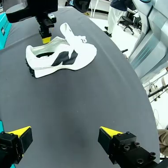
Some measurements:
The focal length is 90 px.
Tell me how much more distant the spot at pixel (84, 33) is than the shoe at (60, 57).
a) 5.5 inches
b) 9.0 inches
b
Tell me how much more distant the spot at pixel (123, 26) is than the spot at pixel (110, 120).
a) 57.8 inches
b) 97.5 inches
b
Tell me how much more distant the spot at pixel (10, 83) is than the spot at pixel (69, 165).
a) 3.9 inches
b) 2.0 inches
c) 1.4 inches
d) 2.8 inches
d
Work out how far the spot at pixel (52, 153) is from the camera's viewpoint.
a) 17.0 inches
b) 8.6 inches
b
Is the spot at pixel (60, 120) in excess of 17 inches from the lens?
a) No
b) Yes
a
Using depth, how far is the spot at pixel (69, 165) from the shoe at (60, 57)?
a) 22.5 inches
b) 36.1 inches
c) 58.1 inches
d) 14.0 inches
d
